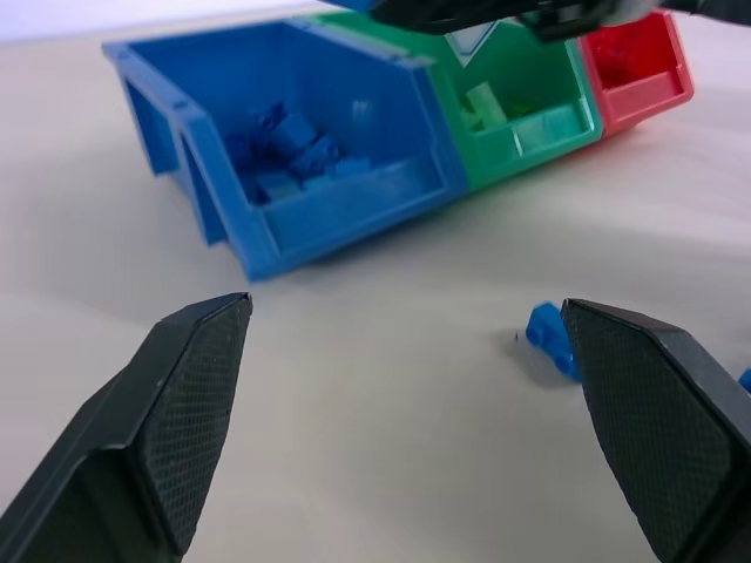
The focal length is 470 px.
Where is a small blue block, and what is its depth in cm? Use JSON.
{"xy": [277, 187], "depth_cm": 27.6}
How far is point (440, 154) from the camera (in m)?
0.241
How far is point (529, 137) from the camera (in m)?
0.277
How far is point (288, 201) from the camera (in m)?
0.202
